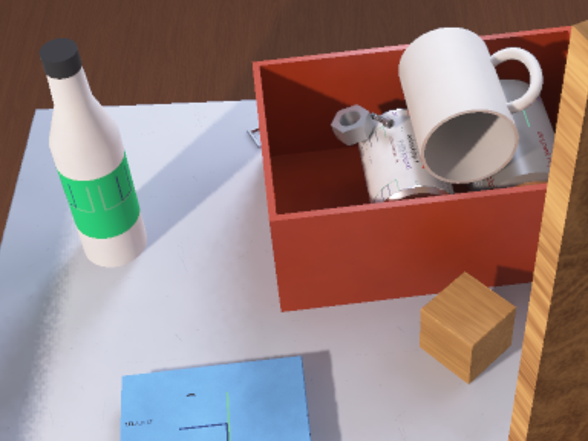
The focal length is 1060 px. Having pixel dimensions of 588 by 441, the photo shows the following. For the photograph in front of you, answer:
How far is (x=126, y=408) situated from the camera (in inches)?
33.81

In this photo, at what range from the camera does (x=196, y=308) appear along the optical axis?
948 mm

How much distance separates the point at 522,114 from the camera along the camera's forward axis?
37.62 inches

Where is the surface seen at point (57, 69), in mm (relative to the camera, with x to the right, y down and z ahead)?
(-184, -117, 832)

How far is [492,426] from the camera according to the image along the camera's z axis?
2.781 ft

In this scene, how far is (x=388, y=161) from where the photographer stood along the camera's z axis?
3.081 feet

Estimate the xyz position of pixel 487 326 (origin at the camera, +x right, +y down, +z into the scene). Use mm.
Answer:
(154, 85, 846)

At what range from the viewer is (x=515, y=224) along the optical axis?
88.1 cm

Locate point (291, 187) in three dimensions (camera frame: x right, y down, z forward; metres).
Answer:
(-0.002, -0.032, 1.036)

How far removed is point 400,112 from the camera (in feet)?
3.201

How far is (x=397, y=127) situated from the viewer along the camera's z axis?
0.962m

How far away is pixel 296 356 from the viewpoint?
0.907m

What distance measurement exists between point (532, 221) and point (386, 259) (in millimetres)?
125
